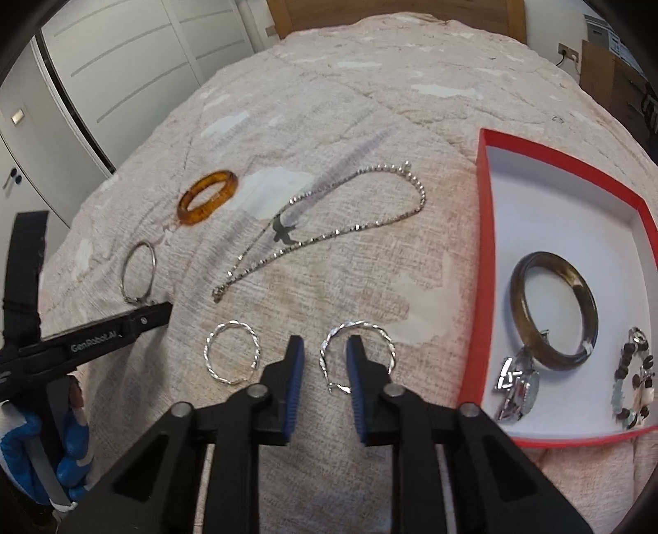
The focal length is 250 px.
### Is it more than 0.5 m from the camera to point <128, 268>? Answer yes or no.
no

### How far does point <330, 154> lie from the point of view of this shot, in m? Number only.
0.22

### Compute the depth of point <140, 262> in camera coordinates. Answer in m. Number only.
0.21

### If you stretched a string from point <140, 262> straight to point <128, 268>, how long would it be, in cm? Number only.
2

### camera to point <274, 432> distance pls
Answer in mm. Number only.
64

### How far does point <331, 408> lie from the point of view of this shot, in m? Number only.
0.11

